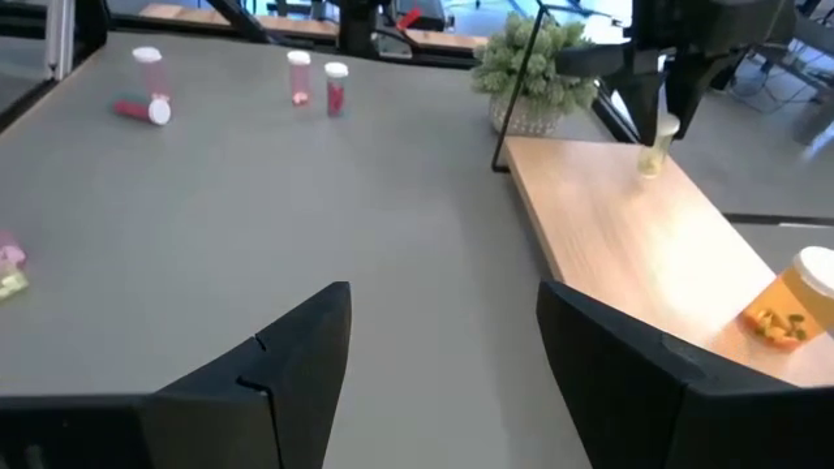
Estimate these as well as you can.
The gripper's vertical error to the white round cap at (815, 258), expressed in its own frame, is 5.5 cm down.
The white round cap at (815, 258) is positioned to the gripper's right.
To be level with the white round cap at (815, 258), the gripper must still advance 15.5 cm.
